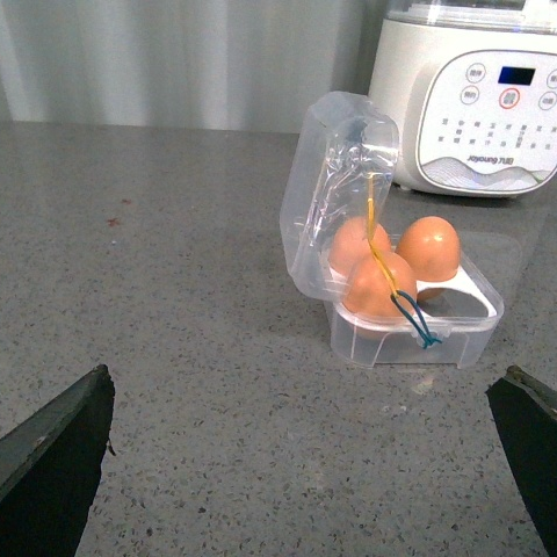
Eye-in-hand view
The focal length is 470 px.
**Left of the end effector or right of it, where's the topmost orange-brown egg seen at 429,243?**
That's right.

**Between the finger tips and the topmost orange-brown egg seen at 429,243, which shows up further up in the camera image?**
In the camera image, the topmost orange-brown egg seen at 429,243 appears further up.

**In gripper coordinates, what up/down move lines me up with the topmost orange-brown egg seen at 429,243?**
Move the gripper 5.2 cm down.

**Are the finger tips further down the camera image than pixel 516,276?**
Yes.

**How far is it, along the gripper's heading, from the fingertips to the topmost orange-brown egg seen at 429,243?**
18.5 cm more.

